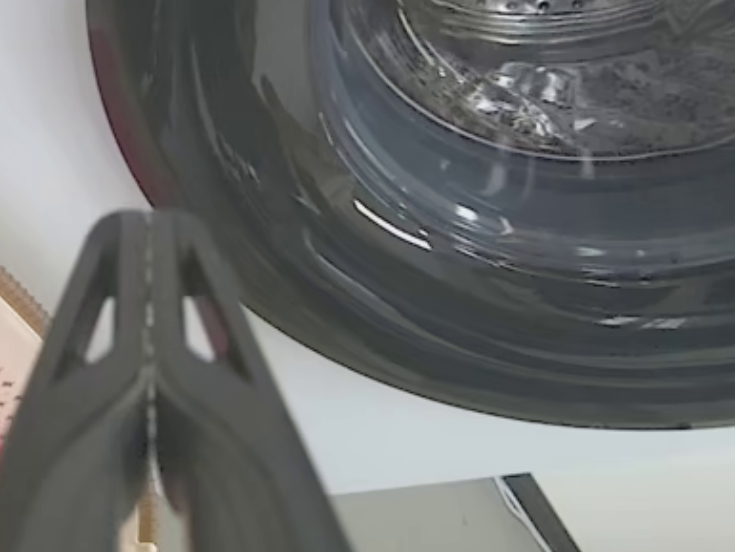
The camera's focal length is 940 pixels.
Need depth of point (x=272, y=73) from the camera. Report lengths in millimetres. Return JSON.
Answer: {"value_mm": 462}
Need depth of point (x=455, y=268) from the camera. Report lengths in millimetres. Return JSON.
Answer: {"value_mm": 560}
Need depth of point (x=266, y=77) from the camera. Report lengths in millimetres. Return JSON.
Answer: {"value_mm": 462}
